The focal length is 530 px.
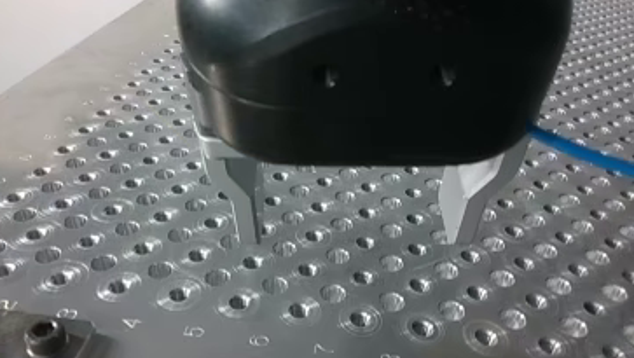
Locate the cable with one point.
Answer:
(603, 158)

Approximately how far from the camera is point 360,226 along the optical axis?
0.698 ft

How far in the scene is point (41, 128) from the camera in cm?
26.2

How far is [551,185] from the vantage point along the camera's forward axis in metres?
0.250

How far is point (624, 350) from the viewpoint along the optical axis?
6.59 inches

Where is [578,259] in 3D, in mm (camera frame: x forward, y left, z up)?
(205, -101, -31)

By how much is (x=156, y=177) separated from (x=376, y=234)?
9.9cm

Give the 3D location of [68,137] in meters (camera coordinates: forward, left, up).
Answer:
(0.256, 0.119, 0.020)

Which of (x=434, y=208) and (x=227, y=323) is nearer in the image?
(x=227, y=323)

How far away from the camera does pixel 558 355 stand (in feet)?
0.537

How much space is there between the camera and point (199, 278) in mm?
181

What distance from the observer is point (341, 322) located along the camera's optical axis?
169 mm

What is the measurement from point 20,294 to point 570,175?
0.240 meters

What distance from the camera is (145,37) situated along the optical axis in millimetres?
383

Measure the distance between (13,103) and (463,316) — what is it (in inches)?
9.81

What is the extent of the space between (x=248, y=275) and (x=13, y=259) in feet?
0.266

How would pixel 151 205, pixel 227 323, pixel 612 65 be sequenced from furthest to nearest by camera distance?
pixel 612 65 → pixel 151 205 → pixel 227 323

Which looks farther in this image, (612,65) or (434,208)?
(612,65)
